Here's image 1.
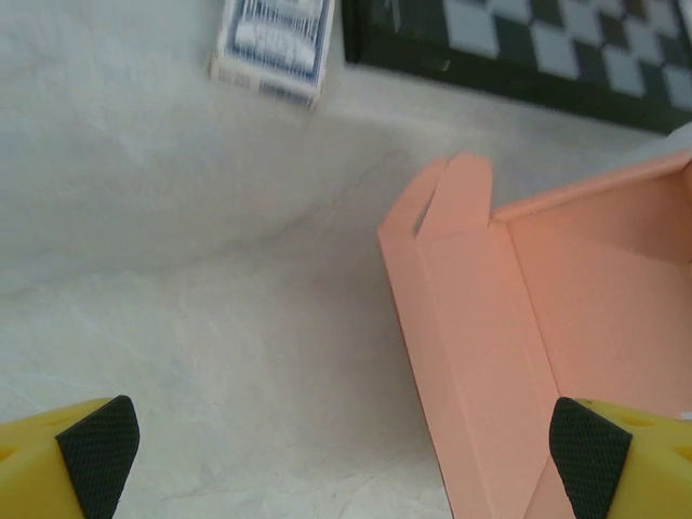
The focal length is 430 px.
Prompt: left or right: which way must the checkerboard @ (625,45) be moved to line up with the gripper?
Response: left

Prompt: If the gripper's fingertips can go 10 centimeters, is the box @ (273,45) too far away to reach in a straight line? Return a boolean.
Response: true

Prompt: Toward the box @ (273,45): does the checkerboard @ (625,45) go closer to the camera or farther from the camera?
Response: closer

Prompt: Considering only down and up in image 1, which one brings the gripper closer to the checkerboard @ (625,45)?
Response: up

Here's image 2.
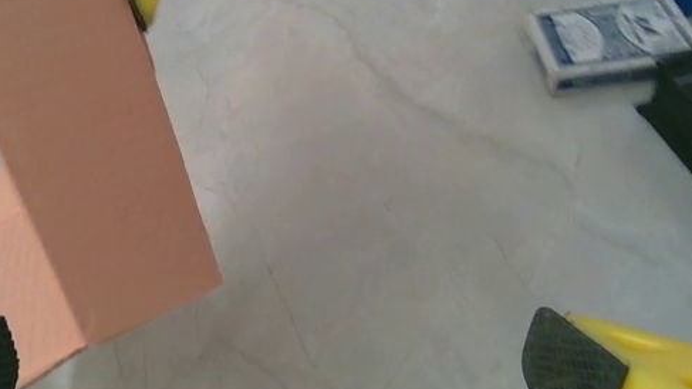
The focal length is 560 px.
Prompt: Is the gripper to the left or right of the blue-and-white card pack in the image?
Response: left

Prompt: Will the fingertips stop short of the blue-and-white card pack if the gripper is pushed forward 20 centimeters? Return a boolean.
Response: true

